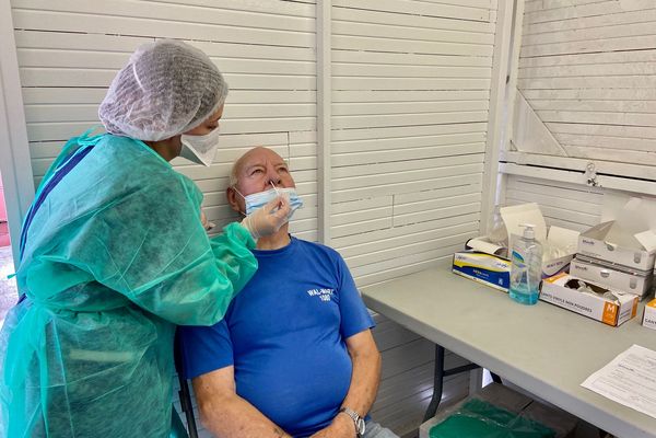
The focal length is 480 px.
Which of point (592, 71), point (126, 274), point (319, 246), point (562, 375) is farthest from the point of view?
point (592, 71)

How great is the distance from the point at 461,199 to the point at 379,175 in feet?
1.70

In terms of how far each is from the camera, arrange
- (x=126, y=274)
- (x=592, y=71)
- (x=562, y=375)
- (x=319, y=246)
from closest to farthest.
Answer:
(x=126, y=274), (x=562, y=375), (x=319, y=246), (x=592, y=71)

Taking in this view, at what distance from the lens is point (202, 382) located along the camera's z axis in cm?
134

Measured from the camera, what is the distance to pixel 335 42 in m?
1.71

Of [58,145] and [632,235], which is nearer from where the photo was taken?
[58,145]

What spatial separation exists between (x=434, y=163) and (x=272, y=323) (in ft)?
3.50

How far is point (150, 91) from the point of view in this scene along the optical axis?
3.48 feet

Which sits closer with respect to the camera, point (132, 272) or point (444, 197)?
point (132, 272)

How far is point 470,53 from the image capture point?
2.09m

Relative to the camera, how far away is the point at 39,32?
4.14ft

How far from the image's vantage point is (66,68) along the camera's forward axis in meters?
1.31

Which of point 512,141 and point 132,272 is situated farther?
point 512,141

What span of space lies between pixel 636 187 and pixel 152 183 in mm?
1780

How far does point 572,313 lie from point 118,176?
1486mm

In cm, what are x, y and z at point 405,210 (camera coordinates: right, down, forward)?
(33, -4, 206)

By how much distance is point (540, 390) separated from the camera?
1.28 metres

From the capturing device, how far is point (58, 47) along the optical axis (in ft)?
4.23

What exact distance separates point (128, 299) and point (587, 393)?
3.74 feet

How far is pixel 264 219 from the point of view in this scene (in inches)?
52.9

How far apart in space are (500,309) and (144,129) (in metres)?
1.30

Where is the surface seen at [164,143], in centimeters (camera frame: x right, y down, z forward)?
(-40, -18, 119)

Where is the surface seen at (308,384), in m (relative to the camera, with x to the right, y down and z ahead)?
(-0.06, 0.49, 1.42)
